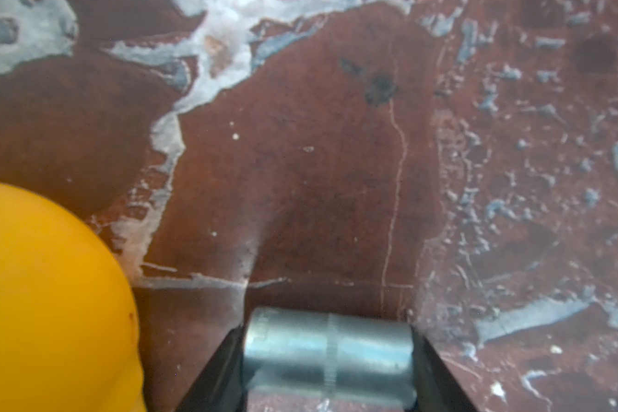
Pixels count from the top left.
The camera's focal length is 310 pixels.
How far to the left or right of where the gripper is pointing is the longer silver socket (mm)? Right 2 millimetres
